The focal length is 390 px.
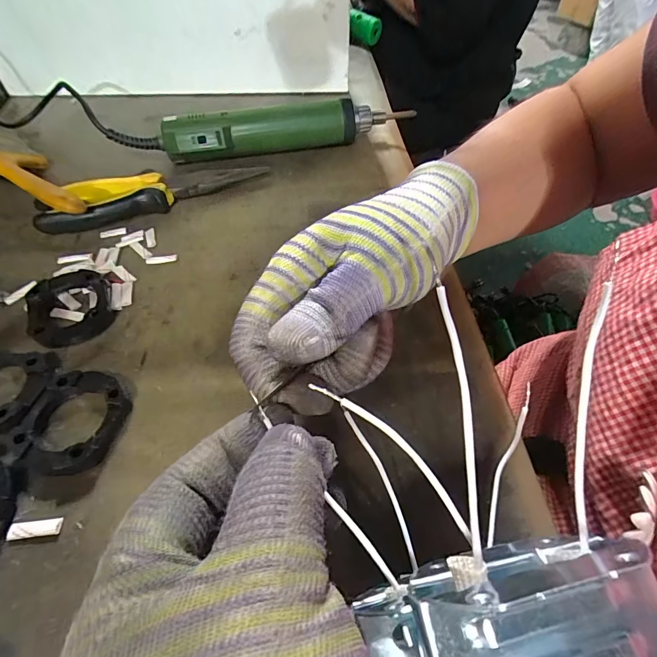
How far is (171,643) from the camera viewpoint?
78 mm

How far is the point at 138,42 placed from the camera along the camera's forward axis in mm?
424

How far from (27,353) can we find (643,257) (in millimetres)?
362

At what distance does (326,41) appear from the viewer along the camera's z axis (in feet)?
1.471

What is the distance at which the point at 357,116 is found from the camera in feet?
1.292

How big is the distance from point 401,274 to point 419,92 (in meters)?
0.868

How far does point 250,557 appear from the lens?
8.7cm

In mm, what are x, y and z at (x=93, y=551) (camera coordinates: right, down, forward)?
(-109, 104, 183)

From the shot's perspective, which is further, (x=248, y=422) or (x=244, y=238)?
(x=244, y=238)

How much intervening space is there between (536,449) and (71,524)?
30.2 cm

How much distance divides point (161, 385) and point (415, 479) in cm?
15.6

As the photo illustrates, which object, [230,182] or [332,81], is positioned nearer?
[230,182]

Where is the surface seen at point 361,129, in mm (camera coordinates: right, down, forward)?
(34, -204, 401)

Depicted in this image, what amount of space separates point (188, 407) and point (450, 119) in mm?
998

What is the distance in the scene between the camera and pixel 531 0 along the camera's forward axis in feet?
2.686

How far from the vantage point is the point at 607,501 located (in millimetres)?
199

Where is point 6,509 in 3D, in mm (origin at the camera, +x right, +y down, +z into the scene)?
(-154, 87, 188)

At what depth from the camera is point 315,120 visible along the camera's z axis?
386 millimetres

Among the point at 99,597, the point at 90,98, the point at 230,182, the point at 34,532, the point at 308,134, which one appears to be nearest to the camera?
the point at 99,597

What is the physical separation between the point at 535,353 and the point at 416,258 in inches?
11.47

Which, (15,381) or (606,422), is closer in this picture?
(606,422)

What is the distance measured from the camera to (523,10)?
32.43 inches

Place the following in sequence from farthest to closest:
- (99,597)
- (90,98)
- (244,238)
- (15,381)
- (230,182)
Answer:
(90,98)
(230,182)
(244,238)
(15,381)
(99,597)
